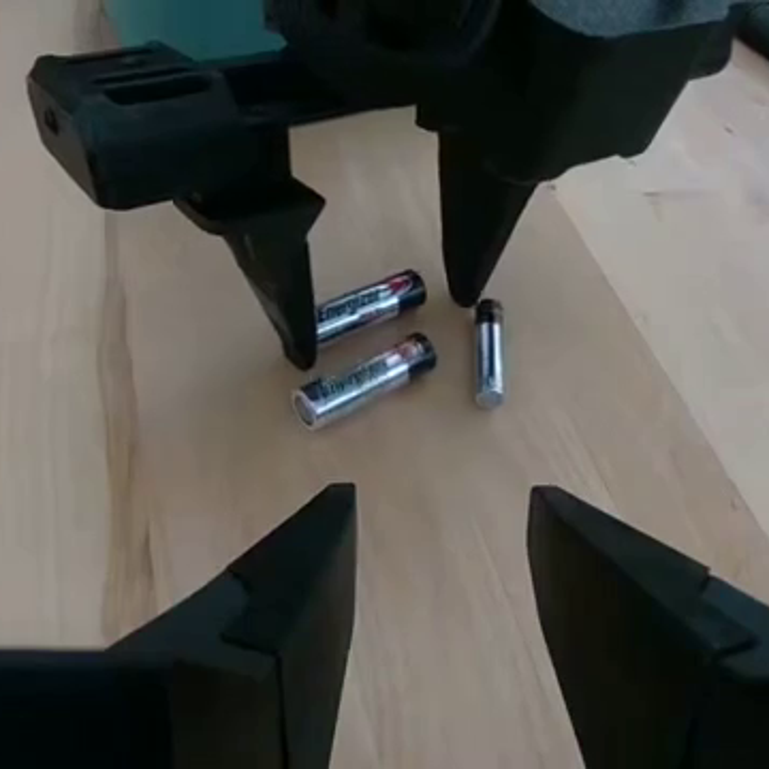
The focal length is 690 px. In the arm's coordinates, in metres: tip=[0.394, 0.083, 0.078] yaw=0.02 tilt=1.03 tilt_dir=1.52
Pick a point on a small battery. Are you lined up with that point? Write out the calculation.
Small battery: at (327, 398)
Spot straight below the gripper: (386, 671)
Offset right in the picture ≈ -0.019 m
Offset up in the picture ≈ 0.080 m
Picture right, in the arm's axes = (cos(yaw), sin(yaw)) = (cos(0.02), sin(0.02)) = (1.000, 0.020)
Picture up, in the arm's axes = (-sin(yaw), cos(yaw)) = (-0.020, 1.000)
Move = offset right × picture right + offset up × picture up = -0.019 × (1.000, 0.020) + 0.080 × (-0.020, 1.000) = (-0.021, 0.080) m
Goal = tip + move = (0.394, 0.083) + (-0.021, 0.080) = (0.373, 0.163) m
Length of the move = √((-0.021)² + 0.080²) = 0.083 m
Lined up (within 0.02 m)? 0.083 ≥ 0.02, so no
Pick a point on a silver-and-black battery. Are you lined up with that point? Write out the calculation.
Silver-and-black battery: at (490, 364)
Spot straight below the gripper: (386, 671)
Offset right in the picture ≈ 0.035 m
Offset up in the picture ≈ 0.102 m
Picture right, in the arm's axes = (cos(yaw), sin(yaw)) = (cos(0.02), sin(0.02)) = (1.000, 0.020)
Picture up, in the arm's axes = (-sin(yaw), cos(yaw)) = (-0.020, 1.000)
Move = offset right × picture right + offset up × picture up = 0.035 × (1.000, 0.020) + 0.102 × (-0.020, 1.000) = (0.033, 0.103) m
Goal = tip + move = (0.394, 0.083) + (0.033, 0.103) = (0.427, 0.186) m
Length of the move = √(0.033² + 0.103²) = 0.108 m
Lined up (within 0.02 m)? 0.108 ≥ 0.02, so no
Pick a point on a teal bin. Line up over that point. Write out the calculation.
Teal bin: at (191, 33)
Spot straight below the gripper: (386, 671)
Offset right in the picture ≈ -0.086 m
Offset up in the picture ≈ 0.239 m
Picture right, in the arm's axes = (cos(yaw), sin(yaw)) = (cos(0.02), sin(0.02)) = (1.000, 0.020)
Picture up, in the arm's axes = (-sin(yaw), cos(yaw)) = (-0.020, 1.000)
Move = offset right × picture right + offset up × picture up = -0.086 × (1.000, 0.020) + 0.239 × (-0.020, 1.000) = (-0.091, 0.237) m
Goal = tip + move = (0.394, 0.083) + (-0.091, 0.237) = (0.303, 0.320) m
Length of the move = √((-0.091)² + 0.237²) = 0.254 m
Lined up already (within 0.02 m)? 0.254 ≥ 0.02, so no
